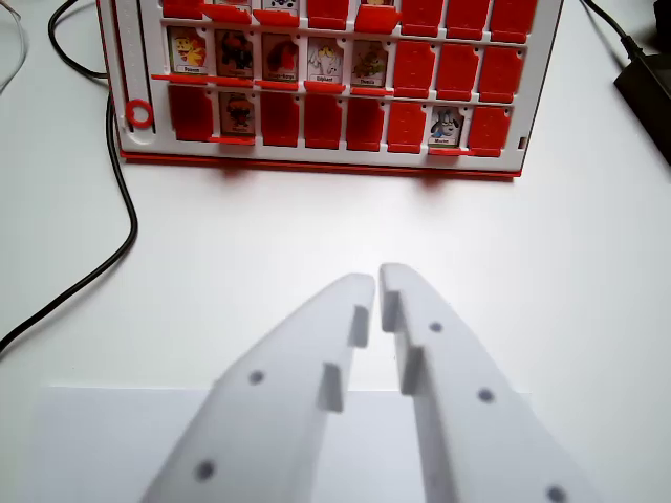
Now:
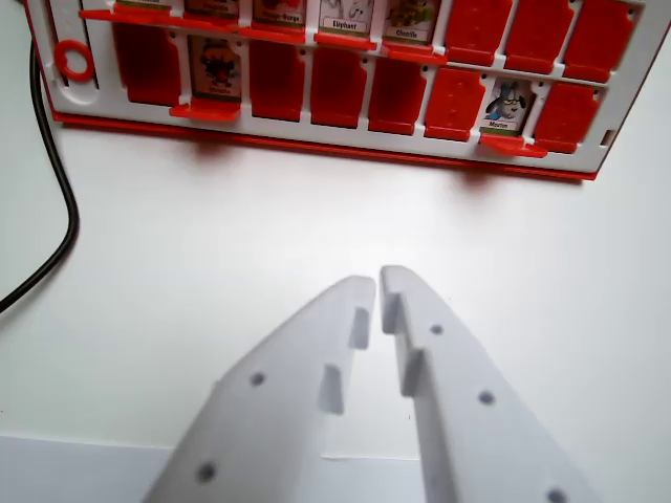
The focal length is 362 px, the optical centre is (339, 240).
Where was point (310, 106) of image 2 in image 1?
[304, 135]
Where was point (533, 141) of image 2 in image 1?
[467, 150]
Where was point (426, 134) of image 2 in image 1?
[389, 150]
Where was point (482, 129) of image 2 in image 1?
[430, 144]
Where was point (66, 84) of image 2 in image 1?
[132, 130]
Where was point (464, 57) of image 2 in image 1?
[408, 93]
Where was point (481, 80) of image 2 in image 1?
[422, 108]
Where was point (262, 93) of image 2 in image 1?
[270, 129]
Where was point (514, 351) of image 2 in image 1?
[473, 302]
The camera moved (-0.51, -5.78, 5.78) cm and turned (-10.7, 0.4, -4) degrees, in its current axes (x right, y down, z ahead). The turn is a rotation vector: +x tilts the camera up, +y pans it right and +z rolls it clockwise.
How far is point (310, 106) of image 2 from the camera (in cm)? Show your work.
Same point in image 1: (304, 135)
Lens distortion: small
With the camera's turn undone = (304, 135) rotated by (10.7, -0.4, 4) degrees = (309, 54)
Parallax in y = 54 - 106 = -52 px
Pixels from centre = 54 - 240 = -186 px
Depth = (focal length * move down - pixels from centre * move ahead) / parallax = (362 * (-5.78) - (-186) * 5.78) / (-52) = (-2092.36 - (-1075.08)) / (-52) = -1017.28 / (-52) = 19.6 cm
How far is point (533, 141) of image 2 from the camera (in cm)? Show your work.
Same point in image 1: (467, 150)
Lens distortion: small
With the camera's turn undone = (467, 150) rotated by (10.7, -0.4, 4) degrees = (481, 84)
Parallax in y = 84 - 141 = -57 px
Pixels from centre = 84 - 240 = -156 px
Depth = (focal length * move down - pixels from centre * move ahead) / parallax = (362 * (-5.78) - (-156) * 5.78) / (-57) = (-2092.36 - (-901.68)) / (-57) = -1190.68 / (-57) = 20.9 cm
